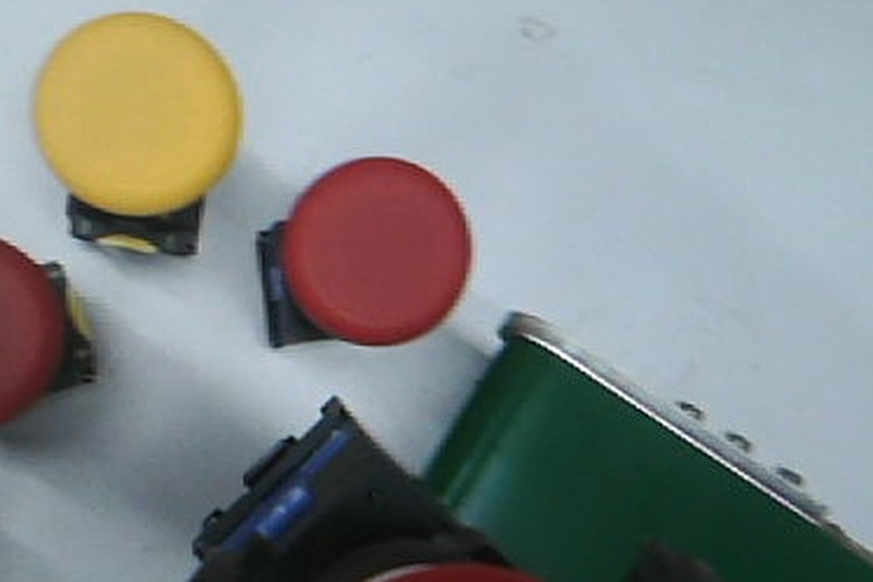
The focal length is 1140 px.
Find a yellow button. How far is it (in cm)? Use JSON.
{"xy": [136, 94], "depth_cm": 21.5}
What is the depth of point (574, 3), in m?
0.316
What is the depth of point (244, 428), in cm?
29.3
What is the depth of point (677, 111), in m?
0.322
